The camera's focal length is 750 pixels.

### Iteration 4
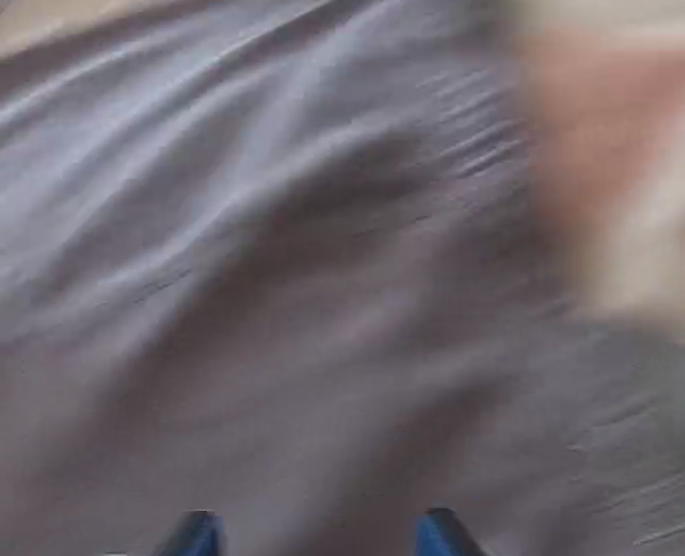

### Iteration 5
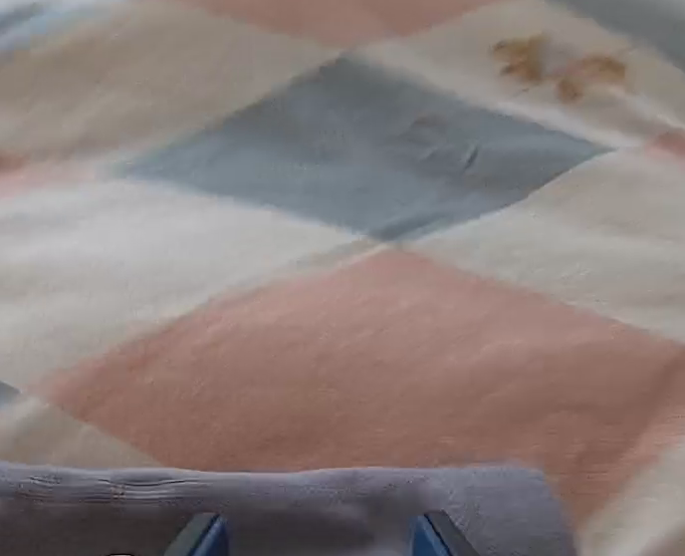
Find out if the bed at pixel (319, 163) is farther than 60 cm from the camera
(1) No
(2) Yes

1

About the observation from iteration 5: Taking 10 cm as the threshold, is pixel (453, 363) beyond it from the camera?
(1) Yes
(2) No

1

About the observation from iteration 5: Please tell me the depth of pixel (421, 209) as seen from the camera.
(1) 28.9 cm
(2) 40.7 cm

1

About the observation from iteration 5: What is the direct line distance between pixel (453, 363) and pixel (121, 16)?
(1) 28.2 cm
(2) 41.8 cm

1

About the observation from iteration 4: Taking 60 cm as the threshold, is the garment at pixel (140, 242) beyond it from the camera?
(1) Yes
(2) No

2

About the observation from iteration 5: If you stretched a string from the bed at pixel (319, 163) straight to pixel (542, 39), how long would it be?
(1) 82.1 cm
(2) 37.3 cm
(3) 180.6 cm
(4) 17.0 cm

4

